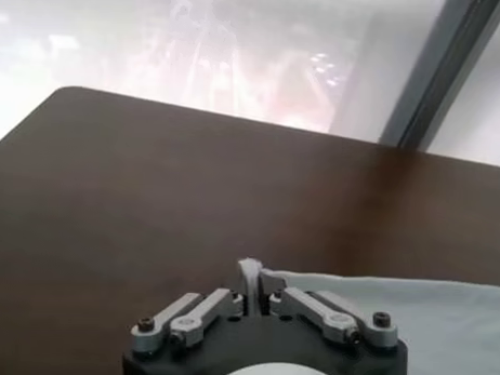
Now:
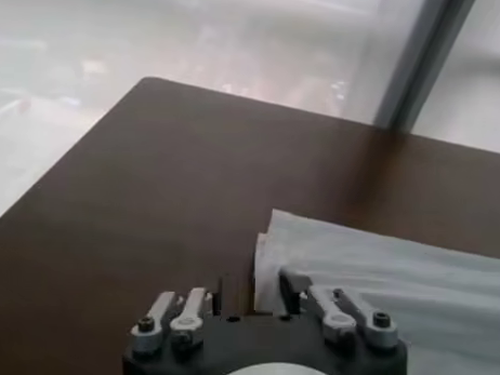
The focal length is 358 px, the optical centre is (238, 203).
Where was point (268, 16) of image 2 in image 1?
out of view
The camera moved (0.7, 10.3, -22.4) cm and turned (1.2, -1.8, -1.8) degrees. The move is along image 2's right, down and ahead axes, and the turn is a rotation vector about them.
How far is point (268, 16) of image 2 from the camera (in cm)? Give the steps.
Same point in image 1: out of view, so can't triangulate
Depth ≈ 76.5 cm
